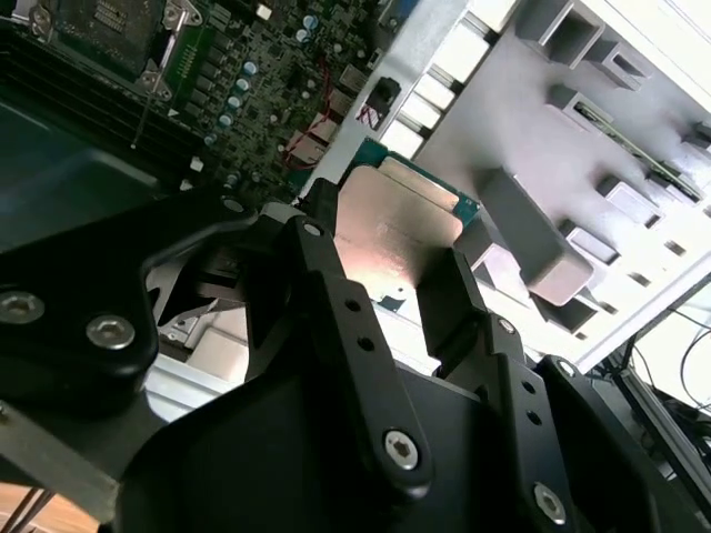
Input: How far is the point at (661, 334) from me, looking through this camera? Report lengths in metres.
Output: approx. 1.358 m
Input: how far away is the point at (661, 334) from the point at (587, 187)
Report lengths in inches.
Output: approx. 50.8 in
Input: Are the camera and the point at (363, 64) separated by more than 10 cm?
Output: yes
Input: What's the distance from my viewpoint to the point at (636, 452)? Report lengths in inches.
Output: approx. 3.5 in
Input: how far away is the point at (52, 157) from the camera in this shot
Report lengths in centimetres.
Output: approx. 29.4 cm
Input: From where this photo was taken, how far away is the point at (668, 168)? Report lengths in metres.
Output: approx. 0.336 m
